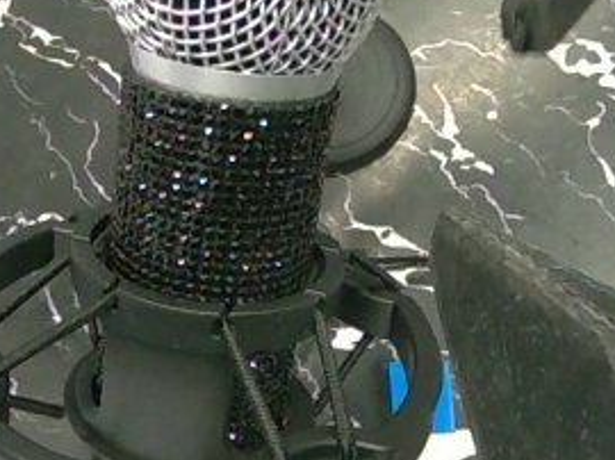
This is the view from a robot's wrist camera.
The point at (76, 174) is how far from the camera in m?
~0.575 m

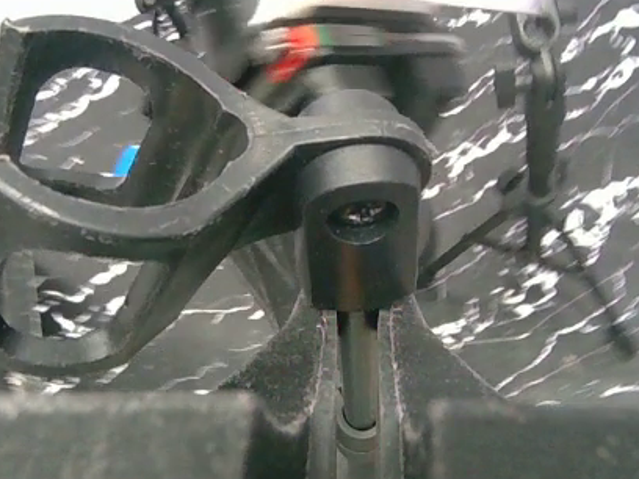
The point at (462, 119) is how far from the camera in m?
~0.541 m

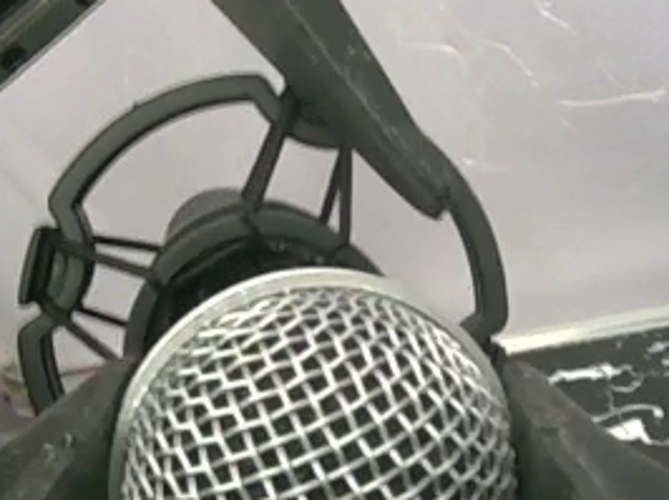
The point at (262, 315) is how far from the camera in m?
~0.119 m

